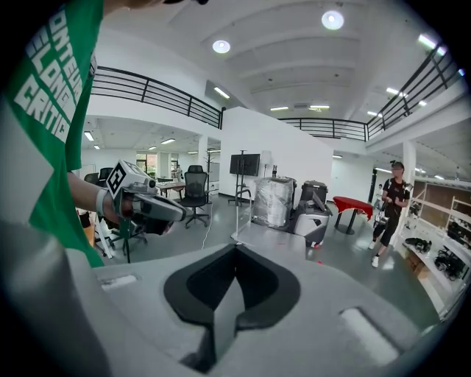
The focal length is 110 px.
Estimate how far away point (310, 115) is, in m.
5.720
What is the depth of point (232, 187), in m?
4.295
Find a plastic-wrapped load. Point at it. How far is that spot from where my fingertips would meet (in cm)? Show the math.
Where the fingertips would meet: pixel (228, 243), depth ~ 10.7 cm
Plastic-wrapped load: pixel (274, 194), depth ~ 186.7 cm
Forward = object depth - fingertip depth = 186.7 - 10.7 = 176.0 cm
Right of the fingertips ~ 66.8 cm
Down from the fingertips ~ 0.3 cm
Straight-line distance = sqrt(forward**2 + right**2 + down**2) = sqrt(176.0**2 + 66.8**2 + 0.3**2) = 188.3 cm
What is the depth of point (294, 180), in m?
2.511
